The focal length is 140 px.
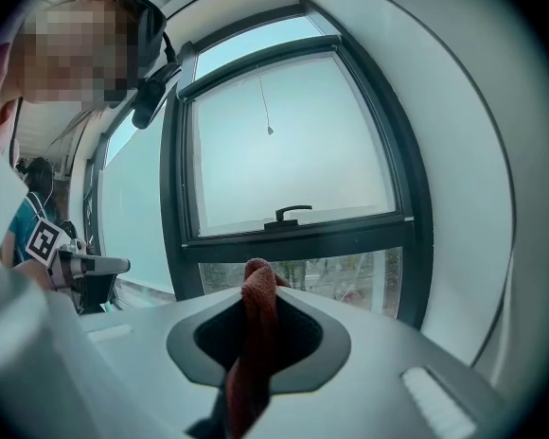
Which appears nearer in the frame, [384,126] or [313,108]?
[384,126]

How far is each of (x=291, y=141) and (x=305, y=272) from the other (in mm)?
498

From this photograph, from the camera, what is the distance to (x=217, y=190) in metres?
0.586

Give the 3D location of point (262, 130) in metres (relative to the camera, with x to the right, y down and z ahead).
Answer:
(-0.045, -0.367, 0.530)

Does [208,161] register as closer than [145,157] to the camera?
Yes

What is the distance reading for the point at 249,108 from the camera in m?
0.542

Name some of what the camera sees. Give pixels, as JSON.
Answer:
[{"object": "cloth", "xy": [256, 342]}]

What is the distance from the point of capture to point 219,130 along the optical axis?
0.581m

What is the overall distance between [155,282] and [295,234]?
0.975 m

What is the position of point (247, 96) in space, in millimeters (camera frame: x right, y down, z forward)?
(-118, -583, 543)

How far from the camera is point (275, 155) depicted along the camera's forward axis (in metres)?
0.520

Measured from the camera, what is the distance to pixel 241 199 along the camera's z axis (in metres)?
0.558

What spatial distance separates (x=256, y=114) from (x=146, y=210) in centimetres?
86.8

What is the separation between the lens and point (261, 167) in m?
0.535

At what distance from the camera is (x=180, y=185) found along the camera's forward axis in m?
0.539

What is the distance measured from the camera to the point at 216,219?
0.590m

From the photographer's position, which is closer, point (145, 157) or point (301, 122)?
point (301, 122)

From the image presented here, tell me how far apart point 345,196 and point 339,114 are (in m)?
0.326
